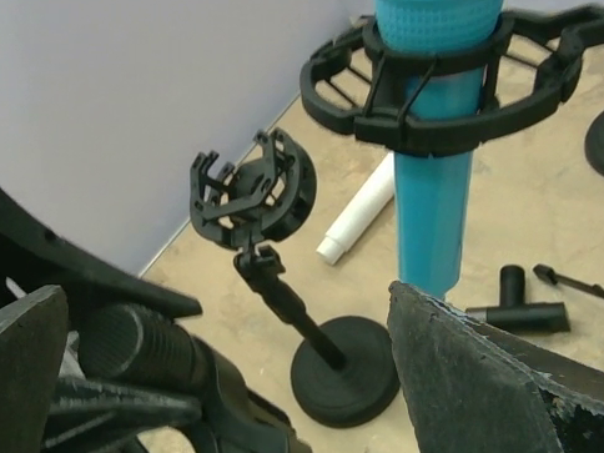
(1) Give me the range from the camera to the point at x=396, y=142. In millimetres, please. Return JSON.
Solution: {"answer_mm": 191}
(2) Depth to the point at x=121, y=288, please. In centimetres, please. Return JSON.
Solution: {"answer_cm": 23.9}
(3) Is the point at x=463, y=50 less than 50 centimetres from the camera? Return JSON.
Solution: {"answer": true}
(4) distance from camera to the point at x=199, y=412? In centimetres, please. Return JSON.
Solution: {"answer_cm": 22.9}
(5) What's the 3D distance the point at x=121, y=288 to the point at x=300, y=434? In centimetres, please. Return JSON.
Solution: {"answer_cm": 32.3}
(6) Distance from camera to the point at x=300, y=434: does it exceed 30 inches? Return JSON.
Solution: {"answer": false}
